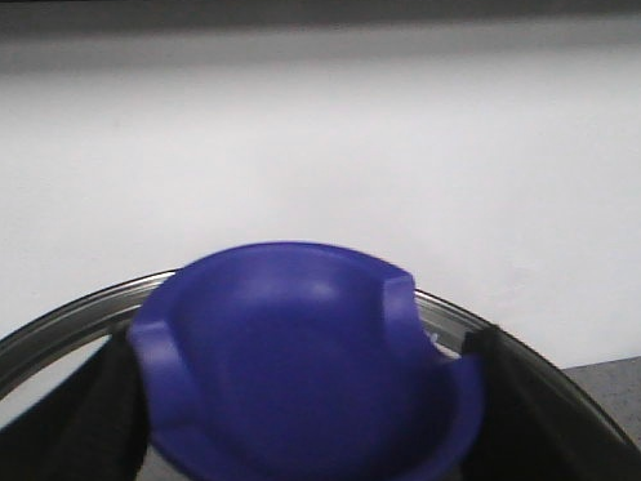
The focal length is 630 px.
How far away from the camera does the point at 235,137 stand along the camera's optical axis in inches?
14.06

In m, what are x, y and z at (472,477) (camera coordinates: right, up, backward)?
(0.025, -0.038, -0.107)

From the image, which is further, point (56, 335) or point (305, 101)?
point (305, 101)

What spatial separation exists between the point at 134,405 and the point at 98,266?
29.0 cm

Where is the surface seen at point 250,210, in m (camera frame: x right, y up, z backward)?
(-0.042, 0.018, -0.382)

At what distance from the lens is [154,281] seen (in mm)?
190

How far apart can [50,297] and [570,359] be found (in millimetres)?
384

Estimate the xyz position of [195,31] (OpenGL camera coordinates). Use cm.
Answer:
(-6.5, 10.9, -32.5)

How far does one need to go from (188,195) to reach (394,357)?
0.27 m

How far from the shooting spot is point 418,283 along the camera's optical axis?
1.445 feet

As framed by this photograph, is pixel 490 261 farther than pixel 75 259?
Yes

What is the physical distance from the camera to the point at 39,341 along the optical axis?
163 mm

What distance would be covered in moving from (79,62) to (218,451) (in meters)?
0.27

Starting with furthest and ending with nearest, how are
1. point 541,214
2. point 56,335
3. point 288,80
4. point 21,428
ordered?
1. point 541,214
2. point 288,80
3. point 56,335
4. point 21,428

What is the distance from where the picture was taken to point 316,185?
384mm

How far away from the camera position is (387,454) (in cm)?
10.4

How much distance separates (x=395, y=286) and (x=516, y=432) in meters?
0.04

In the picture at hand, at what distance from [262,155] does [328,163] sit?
0.04m

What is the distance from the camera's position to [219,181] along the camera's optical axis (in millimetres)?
367

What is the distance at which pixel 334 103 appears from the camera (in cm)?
36.3

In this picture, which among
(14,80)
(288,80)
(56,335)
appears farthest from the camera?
(288,80)

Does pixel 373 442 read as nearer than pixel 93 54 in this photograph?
Yes

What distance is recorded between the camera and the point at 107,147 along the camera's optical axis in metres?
0.34
